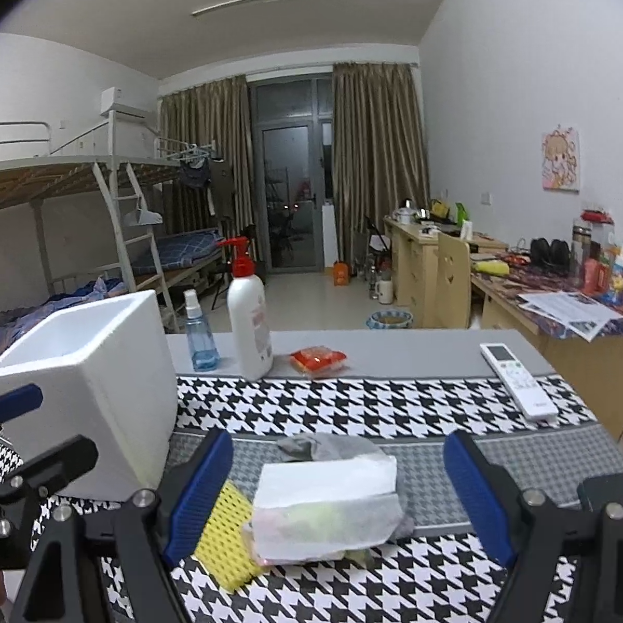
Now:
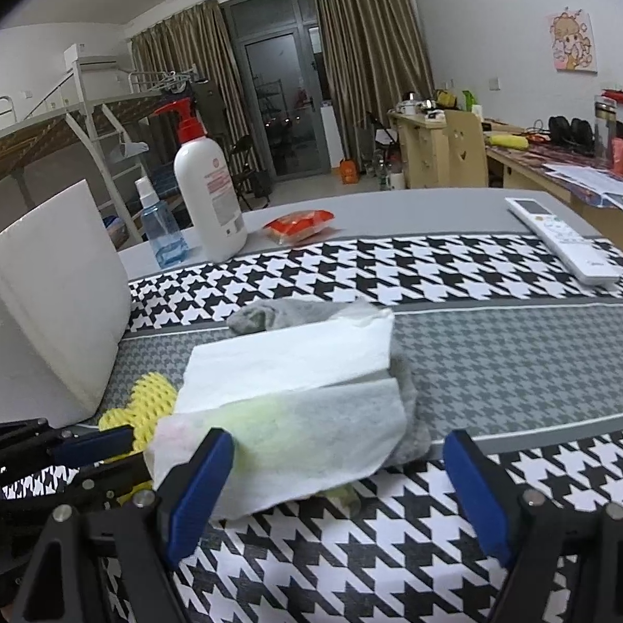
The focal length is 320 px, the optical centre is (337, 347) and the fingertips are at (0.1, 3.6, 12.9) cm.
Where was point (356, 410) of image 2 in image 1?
[376, 509]
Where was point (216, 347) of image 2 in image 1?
[283, 467]
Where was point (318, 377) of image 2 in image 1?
[356, 494]
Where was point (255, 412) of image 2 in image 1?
[320, 510]
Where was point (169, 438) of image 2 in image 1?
[266, 523]
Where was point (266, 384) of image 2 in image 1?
[324, 495]
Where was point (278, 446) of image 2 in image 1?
[332, 528]
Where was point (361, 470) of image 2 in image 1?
[376, 541]
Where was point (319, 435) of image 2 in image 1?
[356, 522]
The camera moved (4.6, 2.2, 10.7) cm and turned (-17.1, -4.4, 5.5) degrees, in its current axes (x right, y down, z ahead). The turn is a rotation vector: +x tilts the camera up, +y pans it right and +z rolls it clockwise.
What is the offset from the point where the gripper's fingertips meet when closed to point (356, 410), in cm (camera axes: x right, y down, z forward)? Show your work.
In image 1: (376, 509)
Lens distortion: too large to triangulate
Depth by eye ≈ 12.1 cm
Right of the camera = (x − centre x) × depth / focal length = (356 − 337) × 12.1 / 320 = 0.7 cm
Down from the camera = (y − centre y) × depth / focal length = (410 − 347) × 12.1 / 320 = 2.4 cm
Offset = (right, down, depth) − fingertips = (0.7, 2.4, 12.1) − (0.1, 3.6, 12.9) = (0.6, -1.2, -0.8) cm
Between the fingers? maybe
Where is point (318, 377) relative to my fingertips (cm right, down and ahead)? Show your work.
In image 1: (356, 494)
Lens distortion: small
With the camera's turn undone = (356, 494) rotated by (17.1, 4.4, -5.5) degrees = (387, 387)
Disparity in x = 387 − 318 = 69 px
Pixels from centre = 387 − 337 = 50 px
Depth = (focal length × move right − pixels from centre × move ahead) / disparity = (320 × 4.6 − 50 × 10.7) / 69 = (1472 − 535) / 69 = 937 / 69 = 13.6 cm
Right of the camera = (x − centre x) × depth / focal length = (318 − 337) × 13.6 / 320 = -0.8 cm
Down from the camera = (y − centre y) × depth / focal length = (377 − 347) × 13.6 / 320 = 1.3 cm
Offset = (right, down, depth) − fingertips = (-0.8, 1.3, 13.6) − (0.1, 3.6, 12.9) = (-0.9, -2.3, 0.7) cm
Between the fingers? no
